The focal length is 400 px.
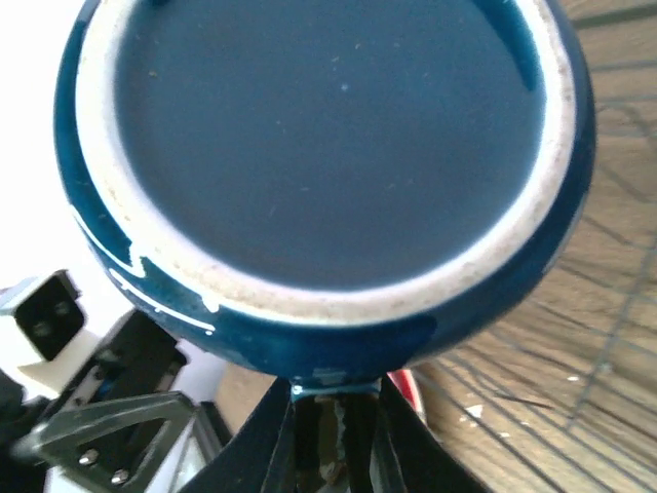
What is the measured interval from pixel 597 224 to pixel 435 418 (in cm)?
21.2

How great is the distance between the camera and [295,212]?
0.237 feet

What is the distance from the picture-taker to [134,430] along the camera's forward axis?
0.748 feet

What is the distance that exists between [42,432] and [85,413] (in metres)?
0.022

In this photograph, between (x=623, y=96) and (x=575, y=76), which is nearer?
(x=575, y=76)

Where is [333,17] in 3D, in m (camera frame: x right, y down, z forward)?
(0.001, -0.048, 0.083)

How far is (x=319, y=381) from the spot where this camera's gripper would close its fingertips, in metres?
0.027

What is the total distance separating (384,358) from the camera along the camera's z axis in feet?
0.219

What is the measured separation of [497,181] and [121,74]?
0.240 feet

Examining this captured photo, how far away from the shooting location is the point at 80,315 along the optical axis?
26.2 centimetres

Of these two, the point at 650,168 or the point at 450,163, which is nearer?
the point at 450,163

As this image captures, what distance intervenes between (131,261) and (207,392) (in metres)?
0.837

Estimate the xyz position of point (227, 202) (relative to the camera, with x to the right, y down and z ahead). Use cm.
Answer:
(-1.8, -0.8, 7.3)

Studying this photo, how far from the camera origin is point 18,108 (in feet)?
1.912

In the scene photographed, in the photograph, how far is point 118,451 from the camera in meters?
0.221

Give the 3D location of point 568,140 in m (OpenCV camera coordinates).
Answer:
(0.045, -0.020, 0.073)

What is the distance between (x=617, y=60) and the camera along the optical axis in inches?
12.36

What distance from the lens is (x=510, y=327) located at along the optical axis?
32.8 centimetres

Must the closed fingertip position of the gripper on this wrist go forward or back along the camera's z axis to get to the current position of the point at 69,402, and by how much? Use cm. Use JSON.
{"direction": "forward", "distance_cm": 13.9}

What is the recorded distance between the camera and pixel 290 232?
0.071 m

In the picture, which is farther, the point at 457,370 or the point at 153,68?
the point at 457,370

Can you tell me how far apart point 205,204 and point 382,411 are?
48 millimetres

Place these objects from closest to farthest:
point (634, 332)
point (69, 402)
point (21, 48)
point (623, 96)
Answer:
point (69, 402) < point (634, 332) < point (623, 96) < point (21, 48)

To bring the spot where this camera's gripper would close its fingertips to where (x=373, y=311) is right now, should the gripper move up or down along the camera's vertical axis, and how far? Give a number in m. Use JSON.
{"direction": "up", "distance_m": 0.024}

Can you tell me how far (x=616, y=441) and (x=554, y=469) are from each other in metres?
0.047

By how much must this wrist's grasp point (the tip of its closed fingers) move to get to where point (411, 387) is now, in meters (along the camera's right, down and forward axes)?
(0.075, 0.093, 0.264)

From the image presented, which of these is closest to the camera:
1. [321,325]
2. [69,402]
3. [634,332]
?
[321,325]
